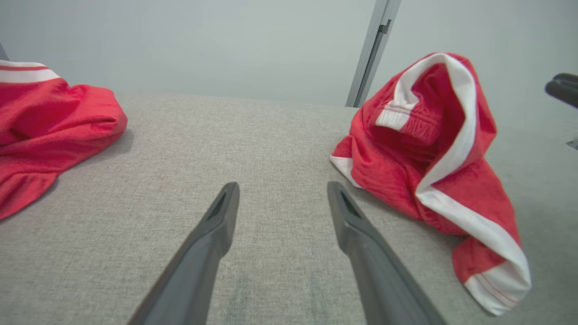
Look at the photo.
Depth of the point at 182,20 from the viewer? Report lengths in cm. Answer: 53.9
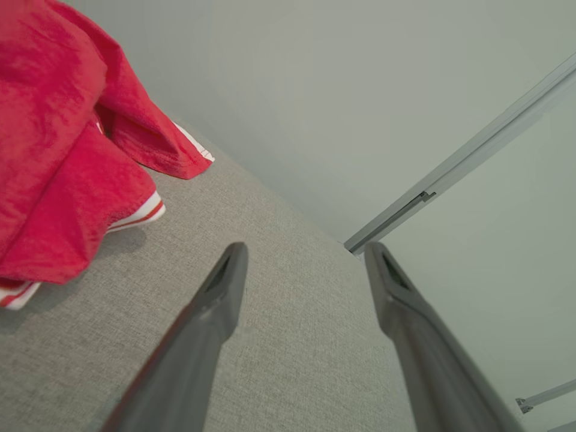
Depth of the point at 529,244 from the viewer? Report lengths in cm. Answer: 73.0
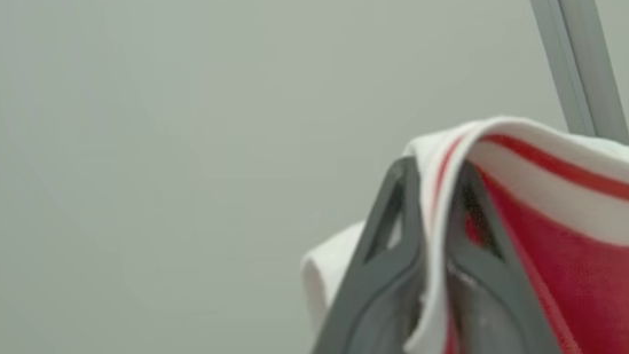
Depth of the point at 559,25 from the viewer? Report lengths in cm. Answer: 52.7
